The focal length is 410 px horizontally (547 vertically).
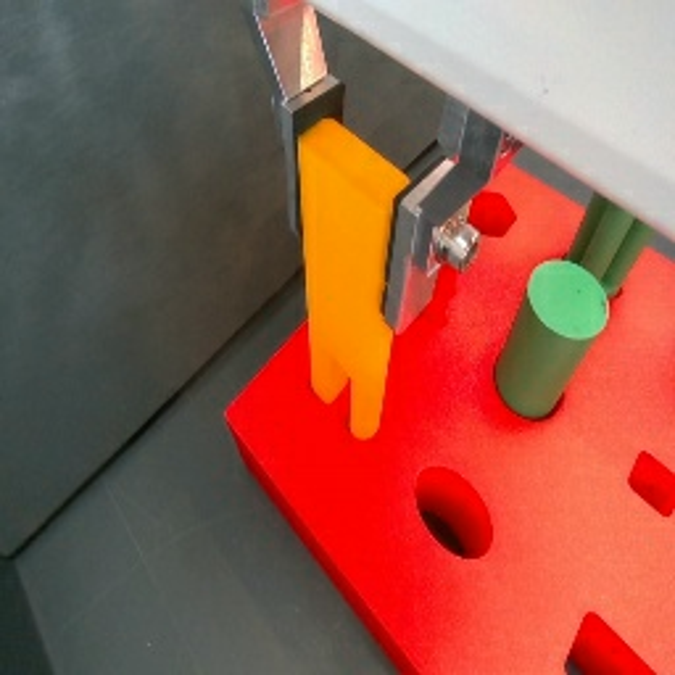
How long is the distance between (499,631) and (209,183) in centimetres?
25.0

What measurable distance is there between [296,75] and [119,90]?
173 millimetres

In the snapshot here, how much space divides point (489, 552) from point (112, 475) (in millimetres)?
222

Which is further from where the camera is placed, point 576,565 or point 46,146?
point 46,146

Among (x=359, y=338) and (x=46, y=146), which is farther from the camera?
(x=46, y=146)

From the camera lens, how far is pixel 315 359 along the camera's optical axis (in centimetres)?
19.8

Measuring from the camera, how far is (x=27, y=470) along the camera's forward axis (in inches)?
9.31

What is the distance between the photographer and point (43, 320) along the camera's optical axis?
0.235 m

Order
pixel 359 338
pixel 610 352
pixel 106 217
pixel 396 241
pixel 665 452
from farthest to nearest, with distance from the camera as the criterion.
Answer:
pixel 106 217
pixel 610 352
pixel 665 452
pixel 359 338
pixel 396 241

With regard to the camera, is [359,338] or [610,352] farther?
[610,352]

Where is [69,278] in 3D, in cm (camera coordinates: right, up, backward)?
(-15.2, 2.7, -24.0)

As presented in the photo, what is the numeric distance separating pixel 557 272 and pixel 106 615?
26.4 centimetres

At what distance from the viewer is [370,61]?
333 mm

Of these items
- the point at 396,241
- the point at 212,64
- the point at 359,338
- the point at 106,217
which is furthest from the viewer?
the point at 212,64

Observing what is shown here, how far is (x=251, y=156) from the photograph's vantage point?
0.950 feet

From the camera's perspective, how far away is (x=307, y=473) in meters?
0.201

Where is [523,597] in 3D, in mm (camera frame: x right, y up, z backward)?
(81, -80, -171)

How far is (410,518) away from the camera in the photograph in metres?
0.188

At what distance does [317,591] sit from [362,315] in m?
0.133

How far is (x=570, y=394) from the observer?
211mm

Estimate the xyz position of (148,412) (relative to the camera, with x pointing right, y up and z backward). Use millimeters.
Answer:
(-117, -35, -267)

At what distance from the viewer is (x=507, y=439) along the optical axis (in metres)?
0.202

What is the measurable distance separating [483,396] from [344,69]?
22.2 centimetres
